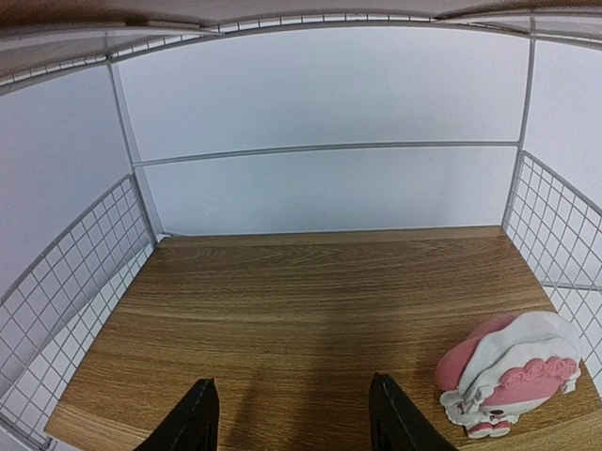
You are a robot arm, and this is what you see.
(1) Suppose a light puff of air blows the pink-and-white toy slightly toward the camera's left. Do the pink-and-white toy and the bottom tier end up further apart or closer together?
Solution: closer together
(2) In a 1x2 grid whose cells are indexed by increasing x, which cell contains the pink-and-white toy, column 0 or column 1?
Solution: column 1
